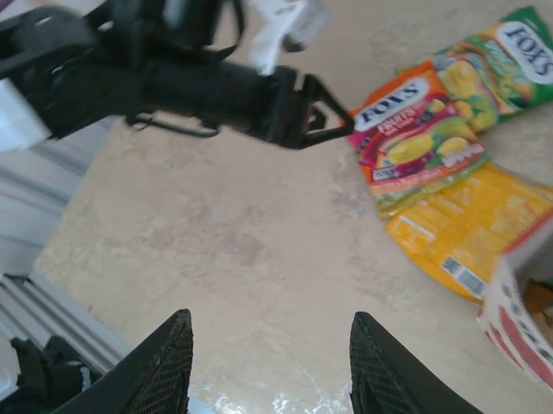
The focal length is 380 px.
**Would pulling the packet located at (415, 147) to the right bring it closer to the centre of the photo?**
No

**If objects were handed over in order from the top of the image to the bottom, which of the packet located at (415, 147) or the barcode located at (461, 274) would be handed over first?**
The packet

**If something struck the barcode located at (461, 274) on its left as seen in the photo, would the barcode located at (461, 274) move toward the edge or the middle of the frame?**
The edge

